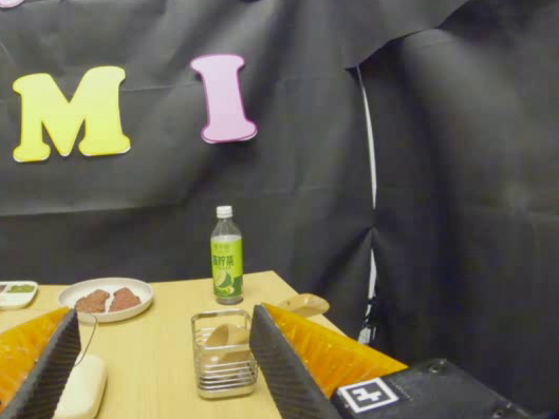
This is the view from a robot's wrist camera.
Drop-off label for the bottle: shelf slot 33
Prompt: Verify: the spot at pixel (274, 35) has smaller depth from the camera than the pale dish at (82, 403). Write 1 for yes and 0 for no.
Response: 0

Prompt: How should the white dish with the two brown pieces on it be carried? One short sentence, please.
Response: Keep it level so the brown pieces don't slide off.

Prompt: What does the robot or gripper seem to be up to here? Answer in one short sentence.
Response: It seems to be reaching over a table to pick up or arrange food and tableware.

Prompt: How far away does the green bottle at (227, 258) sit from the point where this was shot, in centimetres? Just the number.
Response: 63.1

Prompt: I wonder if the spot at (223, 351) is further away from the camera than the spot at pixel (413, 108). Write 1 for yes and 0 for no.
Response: 0

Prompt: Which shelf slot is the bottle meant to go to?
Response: Shelf slot 33

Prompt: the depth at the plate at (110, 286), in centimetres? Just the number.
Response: 67.3

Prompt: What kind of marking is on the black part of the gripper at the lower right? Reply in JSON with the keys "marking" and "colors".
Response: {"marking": "square blocky code-like tag", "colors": ["black", "white"]}

